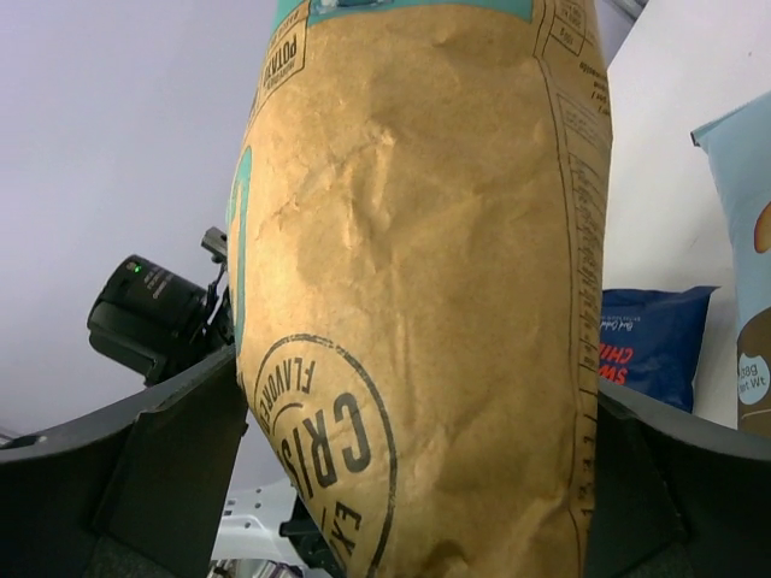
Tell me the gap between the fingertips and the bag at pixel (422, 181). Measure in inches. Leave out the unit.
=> 3.2
